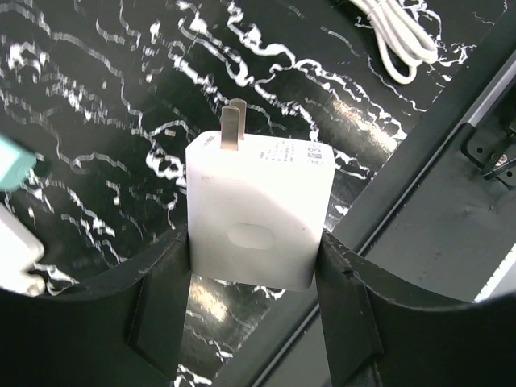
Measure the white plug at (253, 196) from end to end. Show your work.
Actual size ≈ 6.0 cm
Endpoints: (239, 282), (264, 136)
Size in the image = √((264 − 239)² + (282 − 136)²) = 148 px
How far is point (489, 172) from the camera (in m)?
0.331
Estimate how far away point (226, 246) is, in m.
0.123
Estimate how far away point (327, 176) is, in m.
0.107
